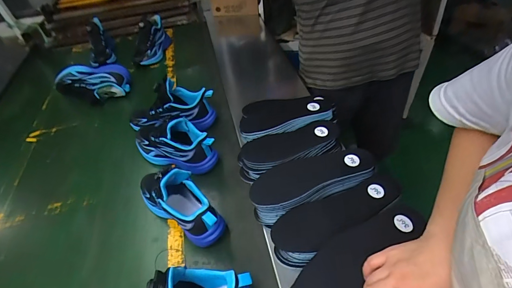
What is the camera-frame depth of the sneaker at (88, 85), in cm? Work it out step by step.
Edge pixels: (54, 84), (131, 82)
Real span across the view ~ 26.0 cm
Span in pixels = sqrt((131 - 54)**2 + (84 - 82)**2) = 77 px
Focal length ~ 280 px
Distance = focal length * real span / span in pixels = 280 * 26.0 / 77 = 94.5 cm
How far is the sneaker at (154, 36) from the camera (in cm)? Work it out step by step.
Edge pixels: (157, 14), (149, 65)
Real span across the view ~ 20.3 cm
Span in pixels = sqrt((157 - 149)**2 + (65 - 14)**2) = 52 px
Distance = focal length * real span / span in pixels = 280 * 20.3 / 52 = 109.3 cm
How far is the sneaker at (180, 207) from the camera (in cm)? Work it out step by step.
Edge pixels: (155, 172), (209, 246)
Real span across the view ~ 18.2 cm
Span in pixels = sqrt((209 - 155)**2 + (246 - 172)**2) = 92 px
Distance = focal length * real span / span in pixels = 280 * 18.2 / 92 = 55.4 cm
